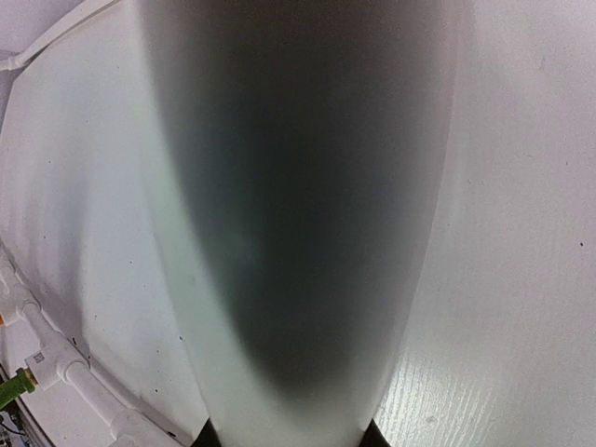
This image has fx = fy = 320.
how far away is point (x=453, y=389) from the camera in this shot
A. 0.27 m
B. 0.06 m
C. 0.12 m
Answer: C
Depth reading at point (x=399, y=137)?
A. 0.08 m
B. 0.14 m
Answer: B
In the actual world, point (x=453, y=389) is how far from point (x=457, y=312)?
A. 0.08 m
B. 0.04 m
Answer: B
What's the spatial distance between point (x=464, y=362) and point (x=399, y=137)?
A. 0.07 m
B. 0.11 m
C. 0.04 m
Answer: B
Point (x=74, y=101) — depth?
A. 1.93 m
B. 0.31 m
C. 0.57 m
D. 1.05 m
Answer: B
